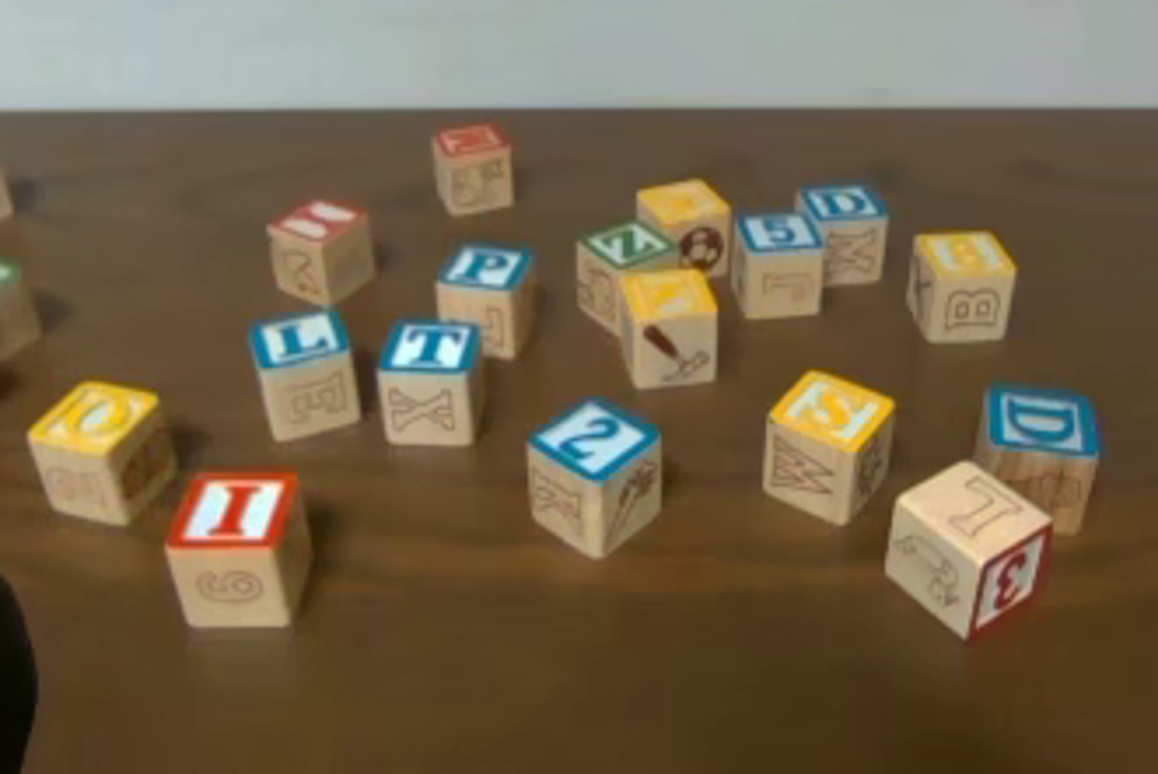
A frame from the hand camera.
If the blue-faced cube at pixel (1037, 432) is towed to the left on screen, is it being pulled toward the yellow-faced cube at pixel (103, 457)?
Answer:
yes
Along the image's horizontal, which way should someone push the yellow-faced cube at pixel (103, 457) to move it toward the blue-faced cube at pixel (1037, 432), right or left?
Answer:
right
